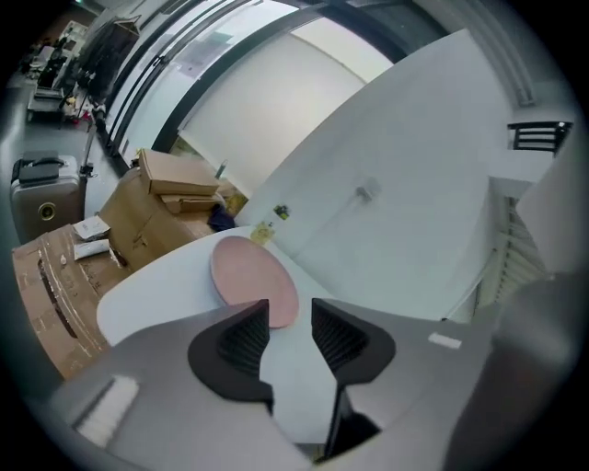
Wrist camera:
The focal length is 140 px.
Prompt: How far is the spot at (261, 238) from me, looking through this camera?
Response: 50.5cm

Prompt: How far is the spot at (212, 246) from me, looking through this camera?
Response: 32.4cm

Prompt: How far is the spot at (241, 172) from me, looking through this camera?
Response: 89.7cm

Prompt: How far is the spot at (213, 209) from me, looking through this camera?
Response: 51.2cm

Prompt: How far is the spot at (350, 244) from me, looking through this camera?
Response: 67.6cm

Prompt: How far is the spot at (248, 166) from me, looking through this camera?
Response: 88.4cm

